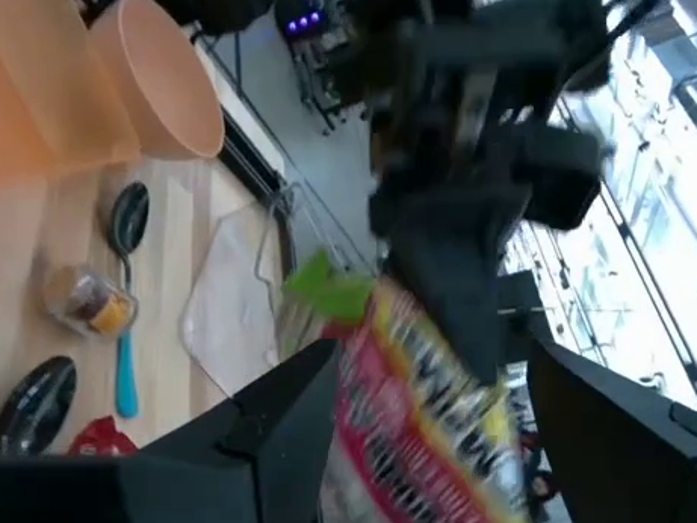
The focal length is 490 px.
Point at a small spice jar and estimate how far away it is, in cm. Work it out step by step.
Pixel: (88, 303)
Opposite edges: (72, 327), (103, 278)
Size in the image = √((103 - 72)² + (327 - 278)²) = 58 px
Actual size ≈ 3.8 cm
Depth = focal length × actual size / size in the image = 490 × 3.8 / 58 = 32.1 cm
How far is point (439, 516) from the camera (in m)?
0.179
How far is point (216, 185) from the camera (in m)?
0.650
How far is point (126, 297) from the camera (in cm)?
35.9
